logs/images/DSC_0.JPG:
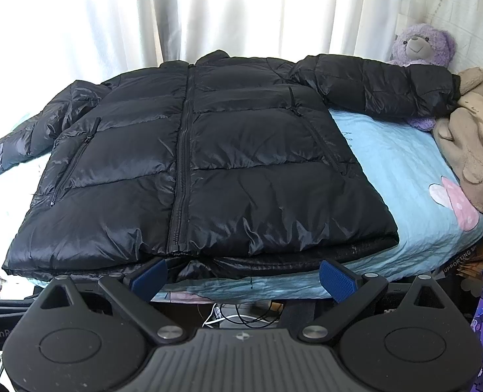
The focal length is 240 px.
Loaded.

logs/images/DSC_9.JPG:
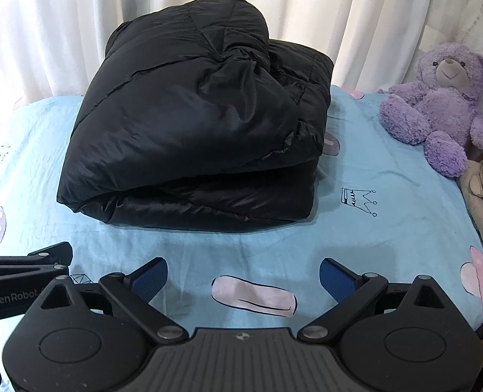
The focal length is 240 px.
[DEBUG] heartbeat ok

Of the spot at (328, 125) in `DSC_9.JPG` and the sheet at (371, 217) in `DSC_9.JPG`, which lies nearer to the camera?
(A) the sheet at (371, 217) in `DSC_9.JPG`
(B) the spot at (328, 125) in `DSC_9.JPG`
(A) the sheet at (371, 217) in `DSC_9.JPG`

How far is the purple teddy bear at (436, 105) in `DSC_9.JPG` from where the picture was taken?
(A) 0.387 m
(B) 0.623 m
(A) 0.387 m

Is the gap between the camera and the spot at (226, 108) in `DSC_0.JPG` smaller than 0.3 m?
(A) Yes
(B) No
(B) No

